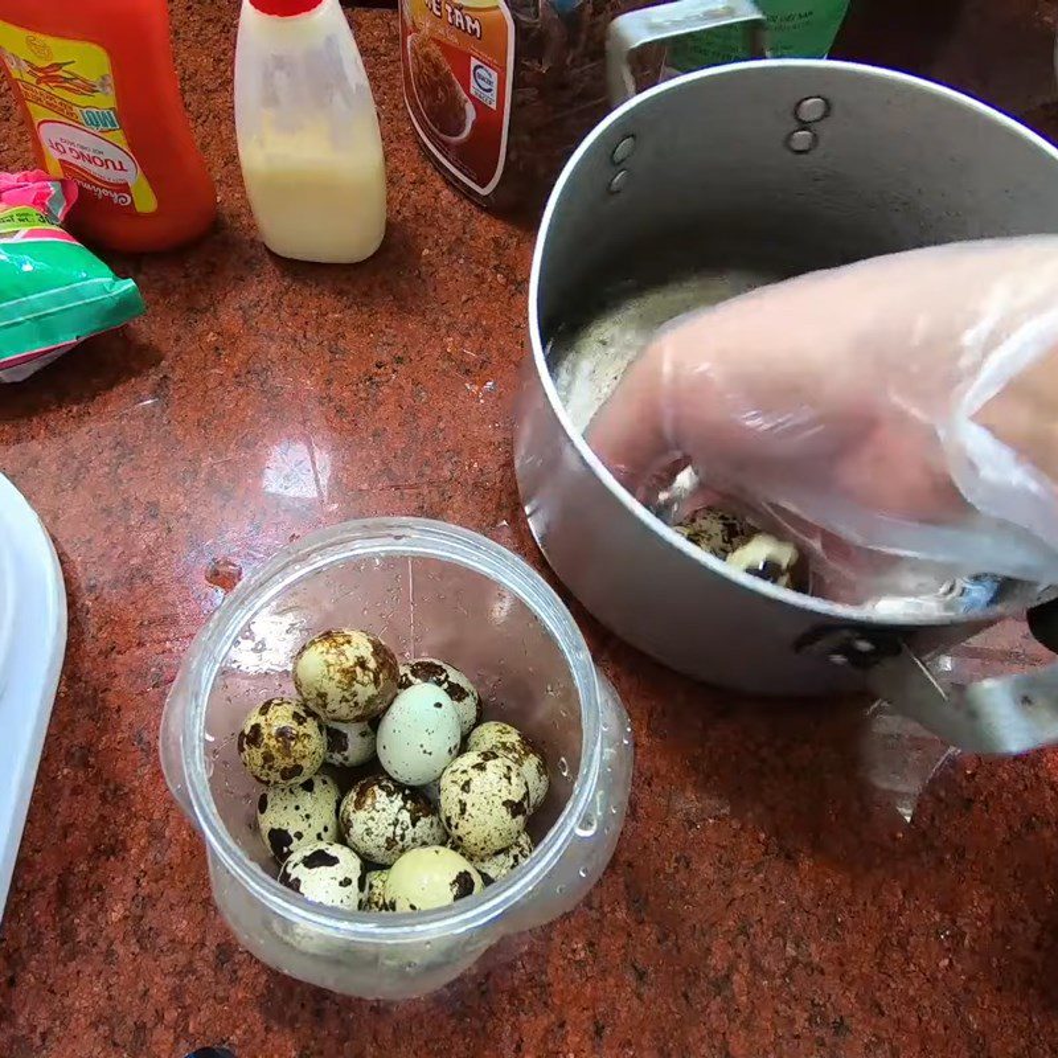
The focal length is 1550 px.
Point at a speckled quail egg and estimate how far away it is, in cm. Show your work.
Location: (345, 675)
Edge pixels: (294, 667), (396, 683)
Size in the image = √((396 - 294)² + (683 - 667)²) = 103 px
Physical size ≈ 3.1 cm
Distance = focal length · physical size / size in the image = 1550 · 3.1 / 103 = 46.7 cm
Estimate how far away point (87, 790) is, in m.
0.494
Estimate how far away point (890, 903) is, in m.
0.491
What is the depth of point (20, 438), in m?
0.552
